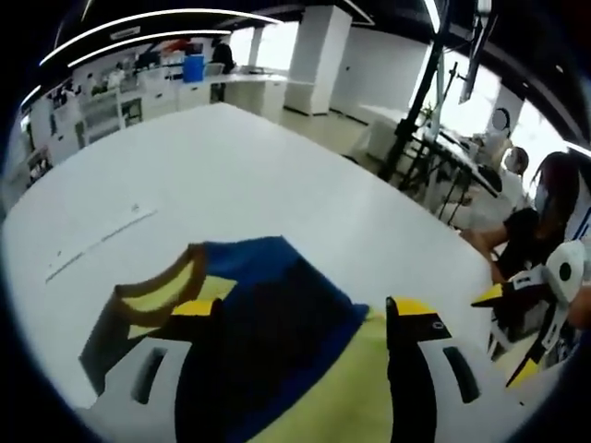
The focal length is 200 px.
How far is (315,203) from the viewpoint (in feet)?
1.082

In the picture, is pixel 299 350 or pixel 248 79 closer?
pixel 299 350

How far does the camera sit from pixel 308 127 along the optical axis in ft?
10.083

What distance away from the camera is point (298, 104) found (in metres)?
3.618

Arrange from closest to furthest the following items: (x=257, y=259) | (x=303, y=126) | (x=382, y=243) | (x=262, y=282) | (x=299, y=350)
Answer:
(x=299, y=350)
(x=262, y=282)
(x=257, y=259)
(x=382, y=243)
(x=303, y=126)

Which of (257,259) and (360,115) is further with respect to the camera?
(360,115)

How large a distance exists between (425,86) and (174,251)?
2.320 feet

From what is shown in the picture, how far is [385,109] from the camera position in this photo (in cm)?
205.6

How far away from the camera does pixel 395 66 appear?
293.6cm

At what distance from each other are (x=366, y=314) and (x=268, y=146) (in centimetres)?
42.0

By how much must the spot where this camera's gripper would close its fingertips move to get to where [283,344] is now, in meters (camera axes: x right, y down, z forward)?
(-0.016, 0.070, 0.032)

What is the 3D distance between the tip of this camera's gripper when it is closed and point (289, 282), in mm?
85

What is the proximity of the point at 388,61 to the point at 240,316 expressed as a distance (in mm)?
4848

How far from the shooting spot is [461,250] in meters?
0.319

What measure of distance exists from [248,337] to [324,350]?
0.241 feet

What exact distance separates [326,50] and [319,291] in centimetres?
422.8

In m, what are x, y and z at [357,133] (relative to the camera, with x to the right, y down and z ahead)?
(1.058, -1.628, 3.474)

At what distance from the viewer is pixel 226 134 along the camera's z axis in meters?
0.480

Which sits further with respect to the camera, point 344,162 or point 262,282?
point 344,162

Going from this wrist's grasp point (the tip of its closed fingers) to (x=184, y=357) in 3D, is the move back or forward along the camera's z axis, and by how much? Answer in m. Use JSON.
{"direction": "back", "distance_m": 0.075}

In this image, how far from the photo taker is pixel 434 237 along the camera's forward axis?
33.0cm

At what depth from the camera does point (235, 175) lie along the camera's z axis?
1.127 ft

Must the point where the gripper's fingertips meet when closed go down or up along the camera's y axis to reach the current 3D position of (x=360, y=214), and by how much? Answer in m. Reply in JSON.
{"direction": "up", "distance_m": 0.055}

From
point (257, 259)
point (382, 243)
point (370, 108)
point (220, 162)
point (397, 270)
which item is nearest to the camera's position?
point (257, 259)

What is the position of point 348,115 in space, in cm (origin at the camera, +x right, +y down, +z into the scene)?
(108.8, -243.9, 419.8)

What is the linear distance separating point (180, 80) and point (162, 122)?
2214mm

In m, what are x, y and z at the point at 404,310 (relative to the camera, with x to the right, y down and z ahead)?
(0.050, 0.046, 0.080)
